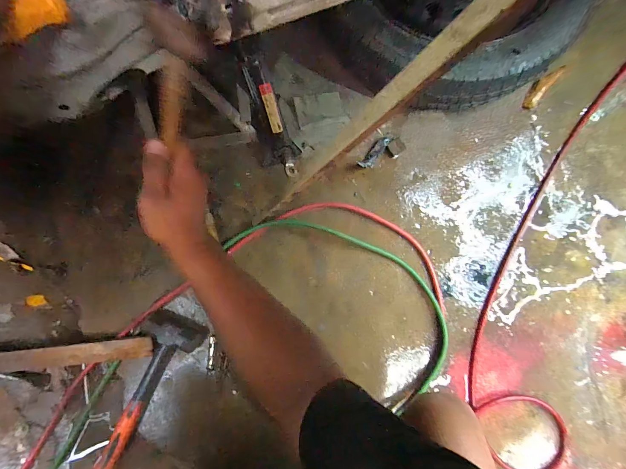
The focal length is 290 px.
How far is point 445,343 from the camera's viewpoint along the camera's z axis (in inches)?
26.63

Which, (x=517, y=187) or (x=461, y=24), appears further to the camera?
(x=517, y=187)

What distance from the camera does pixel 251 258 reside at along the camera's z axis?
2.285 ft

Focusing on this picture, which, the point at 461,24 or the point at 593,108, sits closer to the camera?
the point at 461,24

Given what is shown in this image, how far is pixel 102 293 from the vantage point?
687mm

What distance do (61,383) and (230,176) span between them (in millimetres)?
616

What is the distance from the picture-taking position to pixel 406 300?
2.262ft

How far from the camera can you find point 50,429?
64.0cm

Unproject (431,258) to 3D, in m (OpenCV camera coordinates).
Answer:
(0.287, 0.059, 0.692)

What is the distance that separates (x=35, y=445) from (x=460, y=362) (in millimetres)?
979

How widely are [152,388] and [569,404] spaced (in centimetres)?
97.6

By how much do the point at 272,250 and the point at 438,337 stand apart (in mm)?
446

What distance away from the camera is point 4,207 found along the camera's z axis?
0.680 m

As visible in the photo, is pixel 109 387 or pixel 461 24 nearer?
pixel 461 24

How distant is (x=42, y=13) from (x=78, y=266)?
679 millimetres

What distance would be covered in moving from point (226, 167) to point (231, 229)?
0.154m

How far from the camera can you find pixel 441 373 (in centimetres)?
67.3

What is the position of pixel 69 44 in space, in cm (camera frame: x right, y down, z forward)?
(-19.7, -15.4, 23.2)

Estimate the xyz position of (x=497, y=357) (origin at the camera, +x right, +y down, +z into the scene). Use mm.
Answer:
(433, 289, 671)

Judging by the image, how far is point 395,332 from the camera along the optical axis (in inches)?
27.20

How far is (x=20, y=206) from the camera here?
27.04 inches
